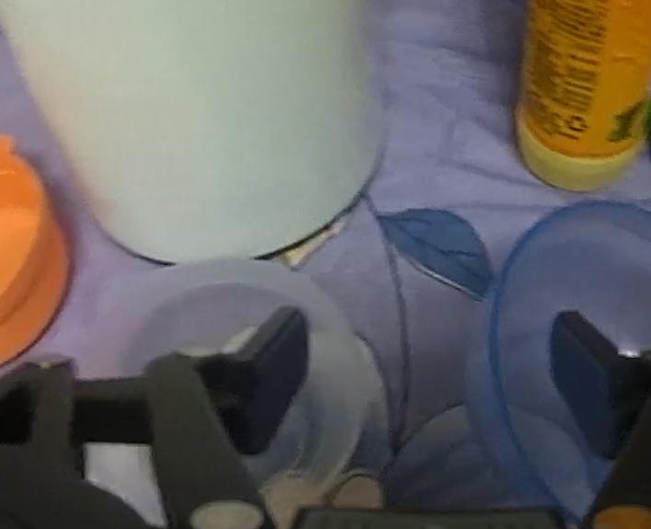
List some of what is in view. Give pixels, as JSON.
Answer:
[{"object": "clear colourless bowl", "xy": [340, 383]}]

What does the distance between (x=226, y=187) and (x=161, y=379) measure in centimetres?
14.6

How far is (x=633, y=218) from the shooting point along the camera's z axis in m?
0.173

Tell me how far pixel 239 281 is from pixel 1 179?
116 mm

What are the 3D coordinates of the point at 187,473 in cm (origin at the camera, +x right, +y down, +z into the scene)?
(-1.7, 2.5, 7.7)

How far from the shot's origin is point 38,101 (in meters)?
0.230

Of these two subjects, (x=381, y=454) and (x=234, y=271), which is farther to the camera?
(x=234, y=271)

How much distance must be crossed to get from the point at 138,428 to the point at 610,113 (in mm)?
199

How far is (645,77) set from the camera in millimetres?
215

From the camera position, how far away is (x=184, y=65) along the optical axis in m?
0.197

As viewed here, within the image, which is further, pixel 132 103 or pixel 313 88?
pixel 313 88

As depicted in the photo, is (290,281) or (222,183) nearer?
(222,183)

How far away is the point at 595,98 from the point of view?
0.222 meters

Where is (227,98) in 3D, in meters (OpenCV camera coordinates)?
(-0.032, -0.052, 0.211)

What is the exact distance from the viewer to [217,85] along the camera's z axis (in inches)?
8.11

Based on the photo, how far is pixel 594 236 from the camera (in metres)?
0.176

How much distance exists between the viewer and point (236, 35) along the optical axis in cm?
19.4
